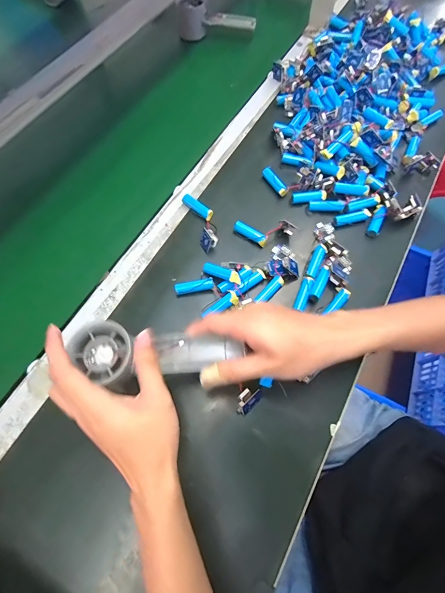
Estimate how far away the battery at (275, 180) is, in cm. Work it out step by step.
Endpoints: (263, 169), (286, 195)
Physical size ≈ 5.3 cm
Size in the image = √((286 − 263)² + (195 − 169)²) = 35 px
Focal length ≈ 300 px
Distance from the camera = focal length × physical size ÷ size in the image = 300 × 5.3 ÷ 35 = 45.4 cm
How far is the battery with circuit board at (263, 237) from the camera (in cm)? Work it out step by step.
Endpoints: (233, 228), (296, 228)
Physical size ≈ 9.1 cm
Size in the image = 296 − 233 = 63 px
Distance from the camera = focal length × physical size ÷ size in the image = 300 × 9.1 ÷ 63 = 43.3 cm
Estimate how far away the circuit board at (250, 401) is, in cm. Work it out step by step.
Endpoints: (259, 388), (237, 413)
Physical size ≈ 3.7 cm
Size in the image = √((259 − 237)² + (413 − 388)²) = 33 px
Distance from the camera = focal length × physical size ÷ size in the image = 300 × 3.7 ÷ 33 = 33.6 cm
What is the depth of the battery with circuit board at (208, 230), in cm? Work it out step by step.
Endpoints: (187, 194), (211, 251)
Physical size ≈ 9.0 cm
Size in the image = √((211 − 187)² + (251 − 194)²) = 62 px
Distance from the camera = focal length × physical size ÷ size in the image = 300 × 9.0 ÷ 62 = 43.5 cm
